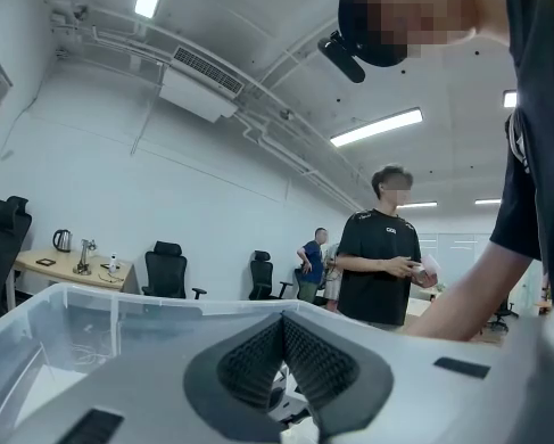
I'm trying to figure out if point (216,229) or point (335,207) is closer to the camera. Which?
Point (216,229).
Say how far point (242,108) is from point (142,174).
Roughly 1.56 m.
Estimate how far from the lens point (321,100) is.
Roughly 2.42 m.
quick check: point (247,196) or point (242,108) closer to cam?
Point (242,108).
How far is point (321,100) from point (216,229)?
Roughly 2.63 m.
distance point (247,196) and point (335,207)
Roughly 2.71 m.
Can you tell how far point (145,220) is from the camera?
Roughly 1.83 m.
